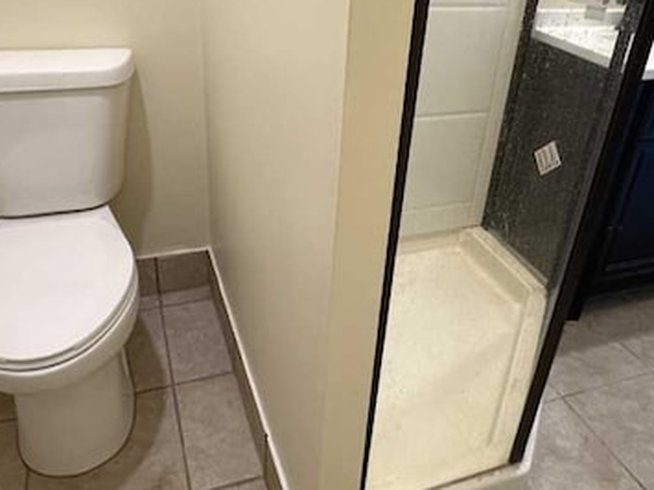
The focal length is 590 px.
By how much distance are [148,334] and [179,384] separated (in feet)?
0.79

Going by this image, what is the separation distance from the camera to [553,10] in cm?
141

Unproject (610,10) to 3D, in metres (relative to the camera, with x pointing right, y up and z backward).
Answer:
(0.53, 0.44, -1.07)

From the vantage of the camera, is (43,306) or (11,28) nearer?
(43,306)

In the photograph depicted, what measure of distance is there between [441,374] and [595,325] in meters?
0.74

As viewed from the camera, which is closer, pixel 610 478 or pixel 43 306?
pixel 43 306

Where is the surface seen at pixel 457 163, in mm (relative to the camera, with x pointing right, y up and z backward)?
(409, 259, -1822)

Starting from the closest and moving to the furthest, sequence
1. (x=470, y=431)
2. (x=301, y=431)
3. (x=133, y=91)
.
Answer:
(x=301, y=431)
(x=470, y=431)
(x=133, y=91)

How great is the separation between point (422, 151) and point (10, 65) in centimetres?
113

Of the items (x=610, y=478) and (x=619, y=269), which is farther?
(x=619, y=269)

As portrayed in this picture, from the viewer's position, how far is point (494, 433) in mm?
1364

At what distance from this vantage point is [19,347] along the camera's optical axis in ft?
3.72

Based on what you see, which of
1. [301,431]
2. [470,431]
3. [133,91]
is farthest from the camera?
[133,91]

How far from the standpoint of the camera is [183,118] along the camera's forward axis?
5.68ft

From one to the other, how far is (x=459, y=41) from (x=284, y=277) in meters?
1.00

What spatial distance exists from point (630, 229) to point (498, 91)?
0.63m

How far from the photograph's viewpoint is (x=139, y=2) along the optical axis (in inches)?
59.7

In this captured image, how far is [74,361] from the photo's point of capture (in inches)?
45.4

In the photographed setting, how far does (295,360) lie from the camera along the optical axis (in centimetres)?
109

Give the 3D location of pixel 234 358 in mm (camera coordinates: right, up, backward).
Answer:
(-255, -310, -1686)

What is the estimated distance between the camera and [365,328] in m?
0.88

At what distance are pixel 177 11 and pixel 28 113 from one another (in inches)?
18.3

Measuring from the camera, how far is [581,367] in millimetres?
1785
